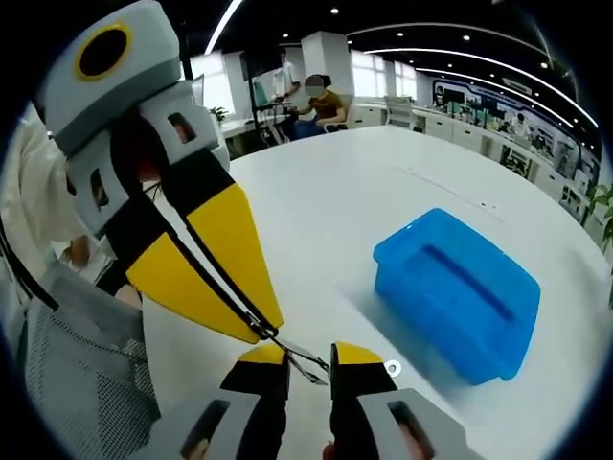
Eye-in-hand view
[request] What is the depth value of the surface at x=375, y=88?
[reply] Approximately 3656 millimeters
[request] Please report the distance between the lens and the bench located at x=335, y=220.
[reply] Approximately 293 millimeters
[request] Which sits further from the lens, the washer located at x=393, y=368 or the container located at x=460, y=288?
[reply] The container
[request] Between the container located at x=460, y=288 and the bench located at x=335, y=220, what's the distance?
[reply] Approximately 193 millimeters
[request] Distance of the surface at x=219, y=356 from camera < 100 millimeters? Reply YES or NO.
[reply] NO
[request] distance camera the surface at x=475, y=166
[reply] Approximately 459 millimeters
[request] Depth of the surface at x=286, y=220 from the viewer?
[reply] Approximately 305 millimeters
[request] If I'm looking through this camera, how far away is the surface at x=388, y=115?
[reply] Approximately 2152 millimeters
